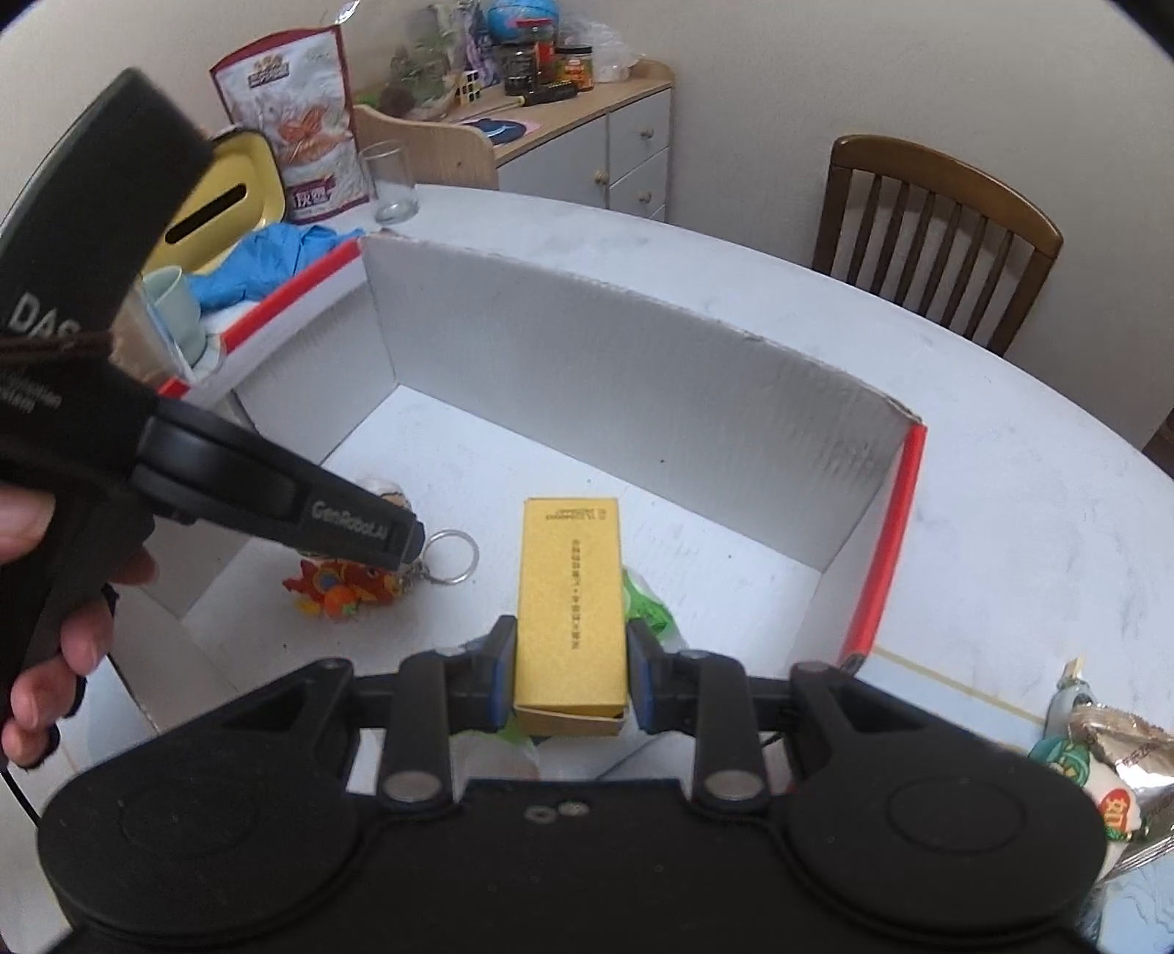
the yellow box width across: 27 mm
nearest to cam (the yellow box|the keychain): the yellow box
